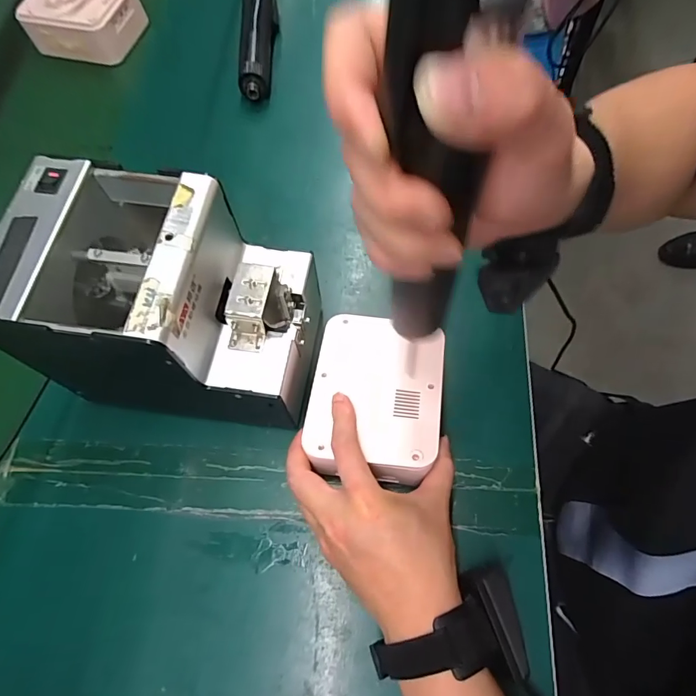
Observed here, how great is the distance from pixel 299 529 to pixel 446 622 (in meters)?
0.138

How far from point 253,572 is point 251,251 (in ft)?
0.819

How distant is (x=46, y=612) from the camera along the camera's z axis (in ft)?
1.086

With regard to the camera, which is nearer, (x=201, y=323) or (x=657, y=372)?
(x=201, y=323)

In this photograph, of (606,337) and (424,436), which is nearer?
(424,436)

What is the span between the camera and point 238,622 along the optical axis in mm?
309

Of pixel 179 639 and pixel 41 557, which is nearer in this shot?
pixel 179 639

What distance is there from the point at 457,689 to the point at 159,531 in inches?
9.75

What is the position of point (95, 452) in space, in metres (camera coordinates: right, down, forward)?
(-0.211, 0.091, 0.377)

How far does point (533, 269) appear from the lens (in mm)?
261

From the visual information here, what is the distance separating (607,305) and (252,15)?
1.142 m

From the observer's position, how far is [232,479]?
1.184ft

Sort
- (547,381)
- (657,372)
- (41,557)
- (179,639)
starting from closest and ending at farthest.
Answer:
(179,639) < (41,557) < (547,381) < (657,372)

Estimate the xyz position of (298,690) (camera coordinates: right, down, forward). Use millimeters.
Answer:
(-34, 242, 285)

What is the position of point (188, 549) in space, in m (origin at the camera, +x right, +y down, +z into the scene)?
(-0.124, 0.161, 0.338)

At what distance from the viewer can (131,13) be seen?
25.17 inches

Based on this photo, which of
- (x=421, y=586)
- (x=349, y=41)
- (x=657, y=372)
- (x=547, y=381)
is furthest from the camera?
(x=657, y=372)

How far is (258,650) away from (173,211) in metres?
0.305

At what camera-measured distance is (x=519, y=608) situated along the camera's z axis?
303 millimetres

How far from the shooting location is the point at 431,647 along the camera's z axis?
237 mm

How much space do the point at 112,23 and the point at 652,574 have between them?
81.5 centimetres

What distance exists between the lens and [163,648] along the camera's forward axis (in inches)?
12.05

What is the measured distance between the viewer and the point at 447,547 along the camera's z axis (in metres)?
0.271
